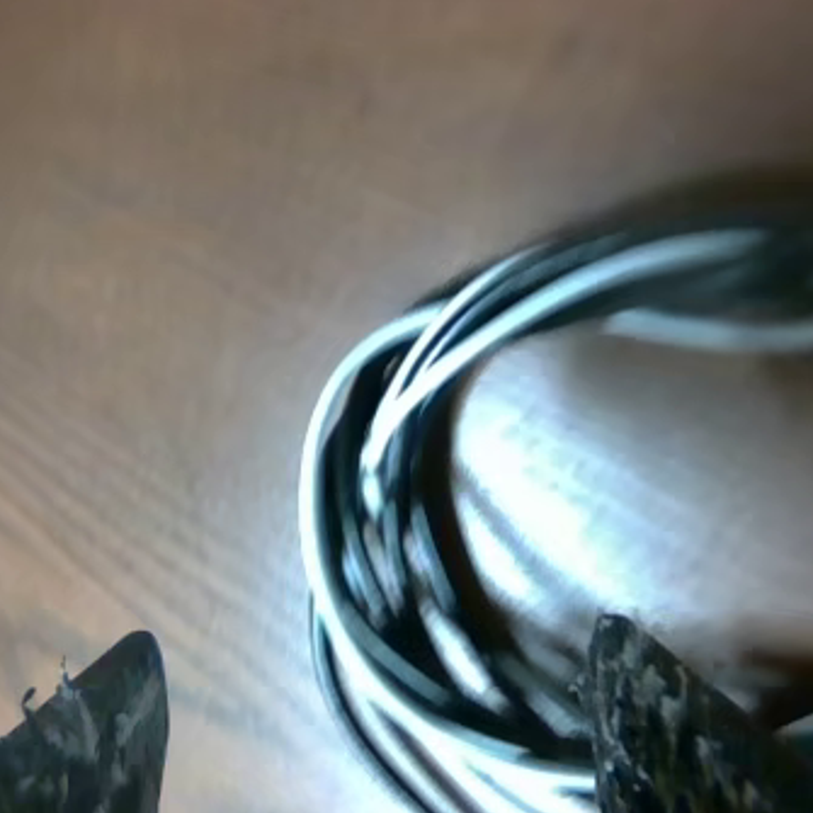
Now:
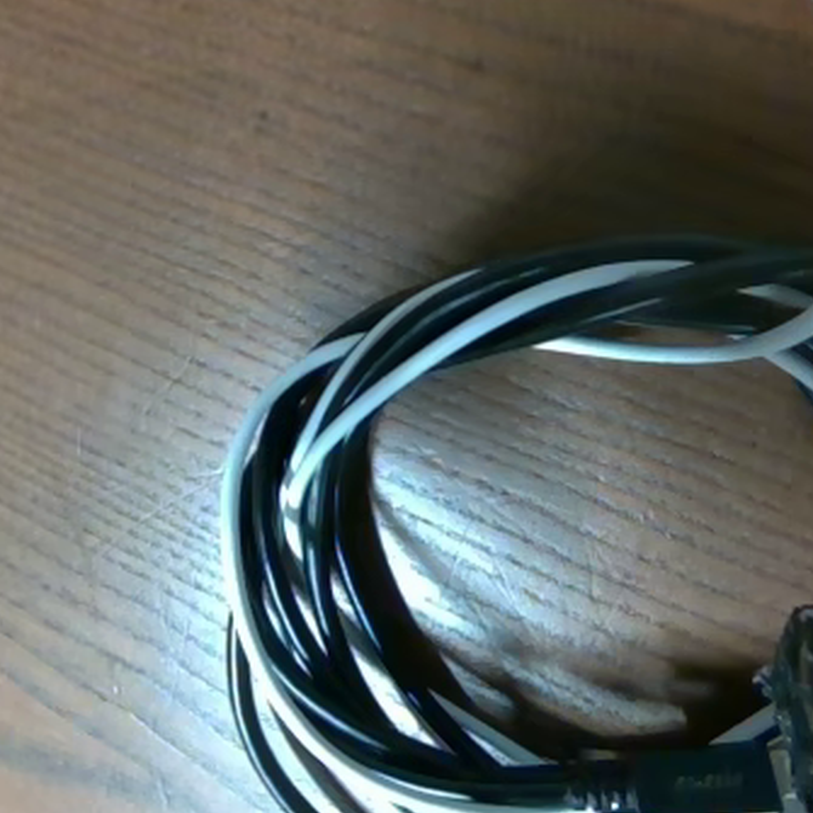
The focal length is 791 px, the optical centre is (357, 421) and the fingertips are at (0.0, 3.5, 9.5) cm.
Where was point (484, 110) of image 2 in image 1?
[578, 87]
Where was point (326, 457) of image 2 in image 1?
[403, 422]
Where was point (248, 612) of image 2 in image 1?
[327, 567]
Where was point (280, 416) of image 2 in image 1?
[365, 380]
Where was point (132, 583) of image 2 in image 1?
[235, 527]
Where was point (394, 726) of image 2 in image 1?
[458, 683]
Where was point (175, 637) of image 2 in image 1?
[272, 579]
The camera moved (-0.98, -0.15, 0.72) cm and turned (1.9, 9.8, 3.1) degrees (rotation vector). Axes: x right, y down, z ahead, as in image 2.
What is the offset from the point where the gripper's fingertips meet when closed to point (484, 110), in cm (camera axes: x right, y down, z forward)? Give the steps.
In image 1: (578, 87)
Lens distortion: small
Corrected for the turn = (578, 87) rotated by (-1.9, -9.8, -3.1) degrees = (419, 120)
Disparity in x = 419 - 484 = -65 px
Pixels from centre = 419 - 357 = 62 px
Depth = (focal length * move right - pixels from centre * move ahead) / disparity = (791 * (-0.98) - 62 * 0.72) / (-65) = (-775.18 - 44.64) / (-65) = -819.82 / (-65) = 12.6 cm
Right of the camera = (x - centre x) * depth / focal length = (484 - 357) * 12.6 / 791 = 2.0 cm
Down from the camera = (y - centre y) * depth / focal length = (110 - 421) * 12.6 / 791 = -5.0 cm
From the fingertips = (right, down, depth) - fingertips = (2.0, -5.0, 12.6) - (0.0, 3.5, 9.5) = (2.0, -8.5, 3.1) cm
Between the fingers? no
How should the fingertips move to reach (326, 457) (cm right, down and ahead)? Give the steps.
In image 1: (403, 422)
Lens distortion: small
Corrected for the turn = (403, 422) rotated by (-1.9, -9.8, -3.1) degrees = (268, 450)
Disparity in x = 268 - 326 = -58 px
Pixels from centre = 268 - 357 = -89 px
Depth = (focal length * move right - pixels from centre * move ahead) / disparity = (791 * (-0.98) - (-89) * 0.72) / (-58) = (-775.18 - (-64.08)) / (-58) = -711.1 / (-58) = 12.3 cm
Right of the camera = (x - centre x) * depth / focal length = (326 - 357) * 12.3 / 791 = -0.5 cm
Down from the camera = (y - centre y) * depth / focal length = (457 - 421) * 12.3 / 791 = 0.6 cm
From the fingertips = (right, down, depth) - fingertips = (-0.5, 0.6, 12.3) - (0.0, 3.5, 9.5) = (-0.5, -2.9, 2.8) cm
Between the fingers? no
